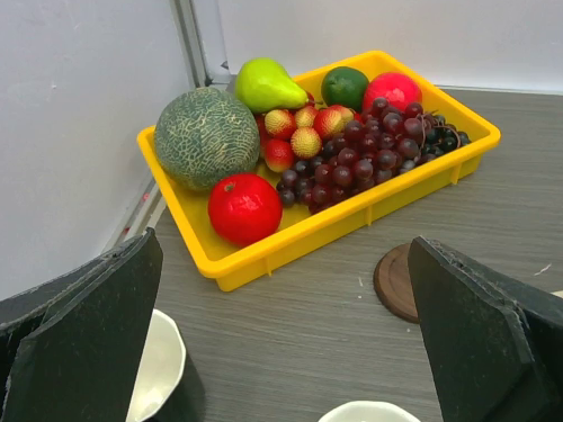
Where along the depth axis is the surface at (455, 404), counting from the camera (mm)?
Its depth is about 110 millimetres.
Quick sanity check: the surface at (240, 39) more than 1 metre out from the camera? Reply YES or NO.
NO
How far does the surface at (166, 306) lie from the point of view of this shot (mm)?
About 450 millimetres.
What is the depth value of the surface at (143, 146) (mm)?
Its depth is about 526 millimetres.
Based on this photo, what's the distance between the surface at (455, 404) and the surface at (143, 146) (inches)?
Best guess: 18.9 inches.
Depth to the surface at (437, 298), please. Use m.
It's about 0.122 metres away.
